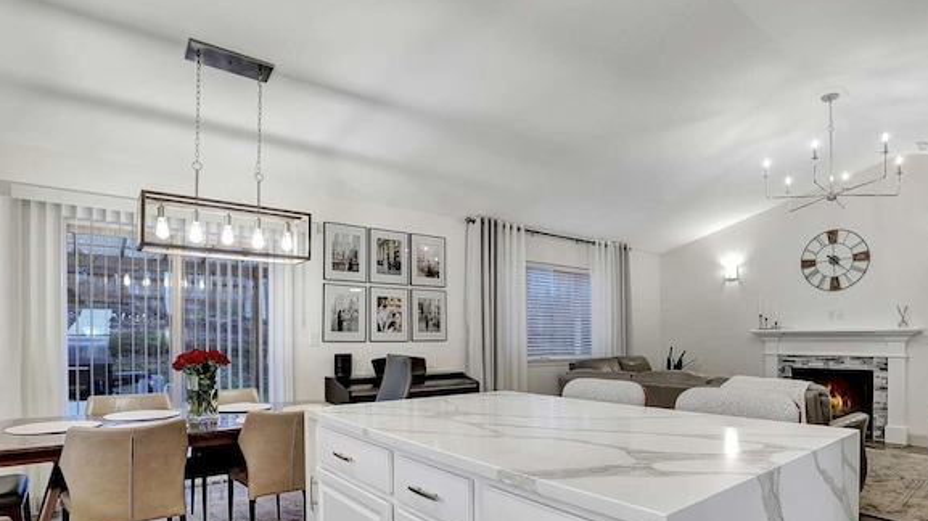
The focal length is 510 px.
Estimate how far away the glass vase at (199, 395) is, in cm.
306.6
